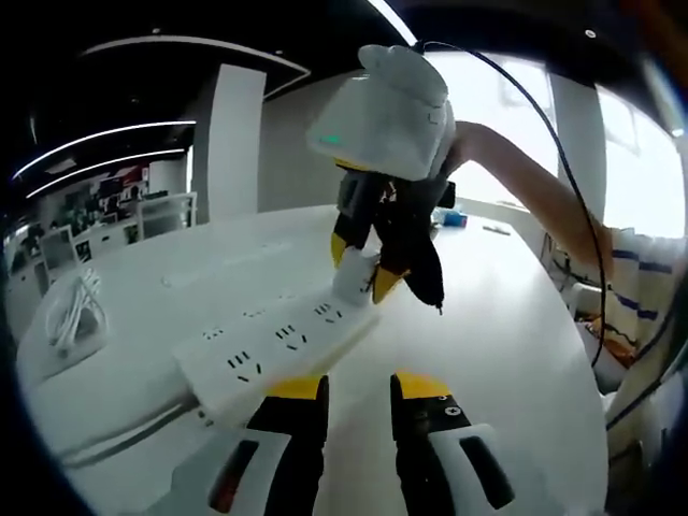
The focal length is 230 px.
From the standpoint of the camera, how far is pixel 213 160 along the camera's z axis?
1.827 metres

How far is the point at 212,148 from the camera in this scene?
1.762 m

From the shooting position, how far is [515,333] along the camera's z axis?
22.4 centimetres

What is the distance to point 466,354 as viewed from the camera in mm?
200

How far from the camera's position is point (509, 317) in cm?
25.7

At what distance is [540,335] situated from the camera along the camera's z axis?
0.215 metres

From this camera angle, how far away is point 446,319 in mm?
258

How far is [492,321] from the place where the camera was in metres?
0.251

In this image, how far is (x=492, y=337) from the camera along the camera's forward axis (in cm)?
22.3
